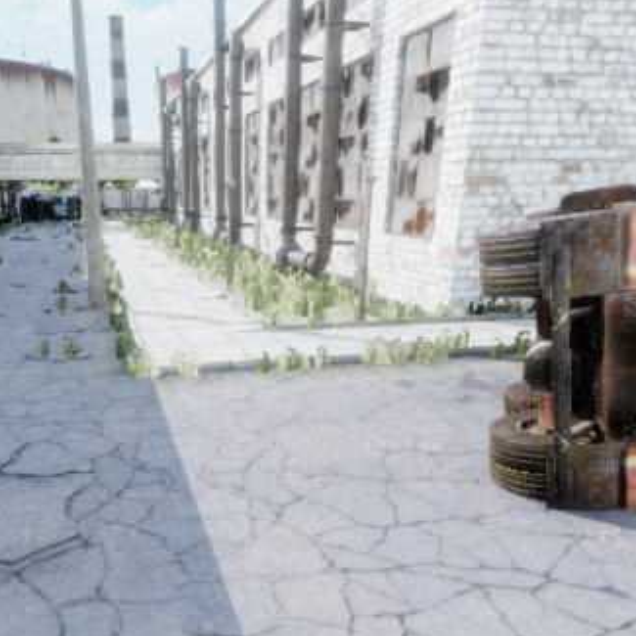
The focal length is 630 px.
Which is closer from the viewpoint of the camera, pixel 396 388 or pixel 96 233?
pixel 396 388

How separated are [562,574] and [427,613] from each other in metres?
1.38

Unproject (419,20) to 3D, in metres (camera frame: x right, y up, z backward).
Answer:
(2.34, 7.34, -18.22)

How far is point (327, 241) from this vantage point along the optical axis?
21.9 m

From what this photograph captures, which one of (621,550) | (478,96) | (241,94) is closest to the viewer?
(621,550)

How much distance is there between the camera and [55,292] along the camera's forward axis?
19661mm

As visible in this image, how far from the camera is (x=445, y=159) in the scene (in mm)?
16970

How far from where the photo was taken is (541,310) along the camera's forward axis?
269 inches

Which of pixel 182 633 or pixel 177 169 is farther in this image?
pixel 177 169

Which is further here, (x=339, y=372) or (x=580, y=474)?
(x=339, y=372)

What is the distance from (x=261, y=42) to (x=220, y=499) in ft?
98.6

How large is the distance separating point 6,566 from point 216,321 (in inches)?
436

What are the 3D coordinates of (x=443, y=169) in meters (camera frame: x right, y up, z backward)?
(2.89, 3.46, -17.05)

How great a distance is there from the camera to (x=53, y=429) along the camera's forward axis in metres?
7.95

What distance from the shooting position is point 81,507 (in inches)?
231

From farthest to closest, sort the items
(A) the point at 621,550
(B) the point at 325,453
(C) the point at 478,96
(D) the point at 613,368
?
(C) the point at 478,96 → (B) the point at 325,453 → (D) the point at 613,368 → (A) the point at 621,550

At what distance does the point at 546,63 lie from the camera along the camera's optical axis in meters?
16.4

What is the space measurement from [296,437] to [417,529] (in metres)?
2.56

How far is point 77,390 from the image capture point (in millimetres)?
9707

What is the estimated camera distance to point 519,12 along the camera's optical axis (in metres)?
15.9

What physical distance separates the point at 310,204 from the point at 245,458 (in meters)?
22.8

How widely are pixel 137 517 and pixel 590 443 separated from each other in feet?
14.5

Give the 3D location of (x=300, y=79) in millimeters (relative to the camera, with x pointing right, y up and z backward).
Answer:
(-913, 8395, -24790)
